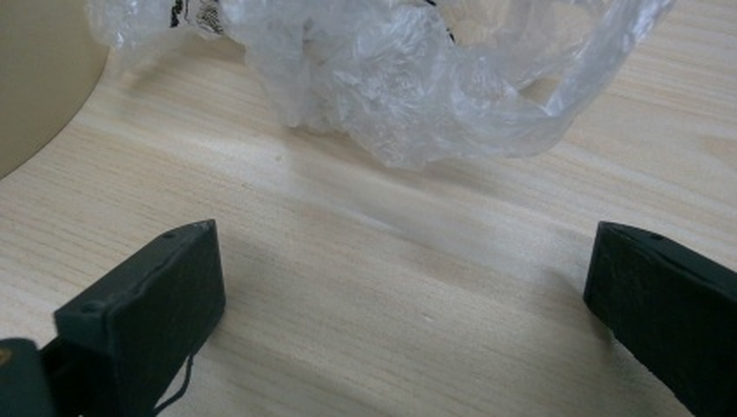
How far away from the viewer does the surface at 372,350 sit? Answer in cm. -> 9.3 centimeters
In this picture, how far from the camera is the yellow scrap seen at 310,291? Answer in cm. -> No yellow scrap in view, so I can't say.
